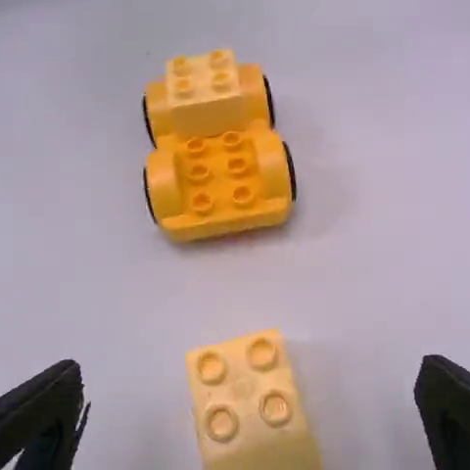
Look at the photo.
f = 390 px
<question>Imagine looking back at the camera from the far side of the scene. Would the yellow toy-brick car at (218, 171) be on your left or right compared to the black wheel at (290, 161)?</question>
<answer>Right</answer>
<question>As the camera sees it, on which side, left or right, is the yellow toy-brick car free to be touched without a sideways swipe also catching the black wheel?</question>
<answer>Left</answer>
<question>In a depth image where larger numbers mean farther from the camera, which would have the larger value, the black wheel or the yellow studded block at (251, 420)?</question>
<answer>The black wheel</answer>
